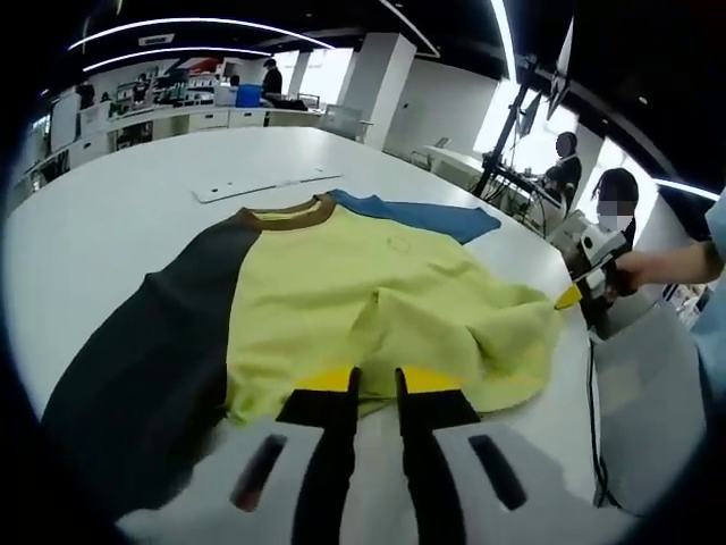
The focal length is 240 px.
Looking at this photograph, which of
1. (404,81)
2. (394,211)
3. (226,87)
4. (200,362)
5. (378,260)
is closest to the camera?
(200,362)

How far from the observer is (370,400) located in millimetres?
134

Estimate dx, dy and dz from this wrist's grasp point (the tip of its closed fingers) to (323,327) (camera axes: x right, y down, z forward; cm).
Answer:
(-3.4, -0.6, 4.2)

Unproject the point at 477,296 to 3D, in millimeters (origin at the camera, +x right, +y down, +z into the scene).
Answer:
(119, 36, 258)

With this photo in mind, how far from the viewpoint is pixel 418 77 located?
3.90m

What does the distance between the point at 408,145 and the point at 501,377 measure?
5252 mm

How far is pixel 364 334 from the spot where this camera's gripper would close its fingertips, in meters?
0.03

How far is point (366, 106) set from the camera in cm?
358.6

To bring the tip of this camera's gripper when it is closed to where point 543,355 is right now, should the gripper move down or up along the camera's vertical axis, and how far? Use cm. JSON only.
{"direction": "down", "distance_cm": 4.3}

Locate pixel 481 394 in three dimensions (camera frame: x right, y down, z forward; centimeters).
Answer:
(8.0, 9.6, 14.6)

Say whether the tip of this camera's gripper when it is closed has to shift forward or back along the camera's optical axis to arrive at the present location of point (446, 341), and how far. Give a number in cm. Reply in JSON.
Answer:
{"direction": "forward", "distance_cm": 3.1}

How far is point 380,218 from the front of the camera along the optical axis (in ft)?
1.12

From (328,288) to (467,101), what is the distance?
16.896 feet

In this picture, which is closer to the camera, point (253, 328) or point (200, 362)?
point (200, 362)

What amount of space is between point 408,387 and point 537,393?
174 millimetres

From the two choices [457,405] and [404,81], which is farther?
[404,81]

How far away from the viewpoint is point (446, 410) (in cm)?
7.1

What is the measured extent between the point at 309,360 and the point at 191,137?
0.78 m

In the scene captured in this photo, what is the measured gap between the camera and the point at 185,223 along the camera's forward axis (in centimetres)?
20.9

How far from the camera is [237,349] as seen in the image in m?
0.13

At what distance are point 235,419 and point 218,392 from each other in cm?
1.8

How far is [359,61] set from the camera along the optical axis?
3252mm

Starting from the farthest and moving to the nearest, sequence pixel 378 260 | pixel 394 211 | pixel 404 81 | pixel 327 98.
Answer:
pixel 327 98 > pixel 404 81 > pixel 394 211 > pixel 378 260

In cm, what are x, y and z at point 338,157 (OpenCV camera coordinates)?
(-9.7, -29.2, 59.5)

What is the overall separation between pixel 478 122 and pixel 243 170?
4.88 metres

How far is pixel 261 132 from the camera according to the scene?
0.69m
